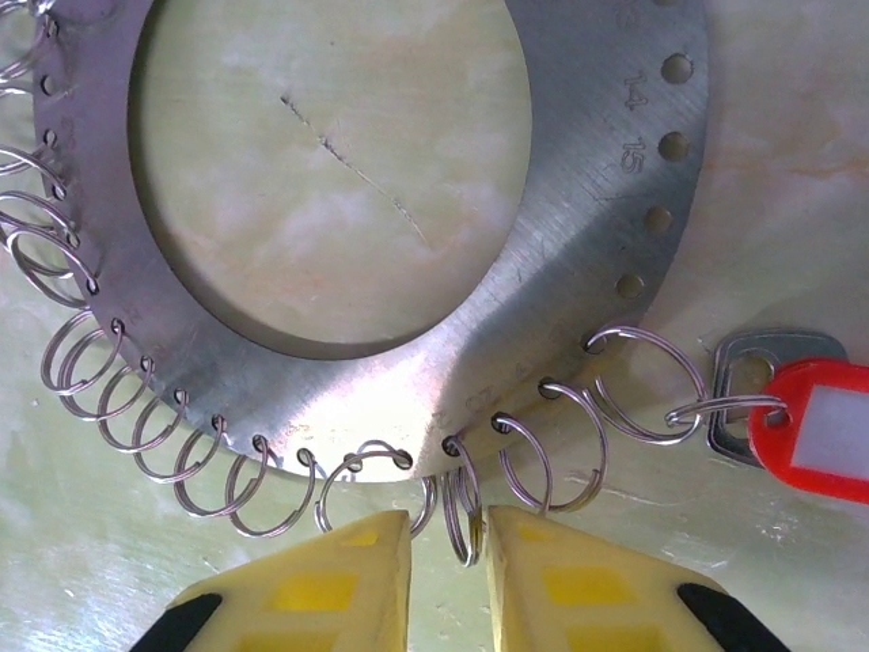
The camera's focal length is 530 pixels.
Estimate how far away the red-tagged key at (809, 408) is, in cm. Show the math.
Physical size ≈ 2.2 cm
Edges: (809, 361), (809, 491)
Size in the image = 491 − 361 = 130 px
Distance = focal length × physical size ÷ size in the image = 530 × 2.2 ÷ 130 = 9.0 cm
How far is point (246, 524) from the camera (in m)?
0.131
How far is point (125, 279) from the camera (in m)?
0.126
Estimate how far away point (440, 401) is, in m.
0.108
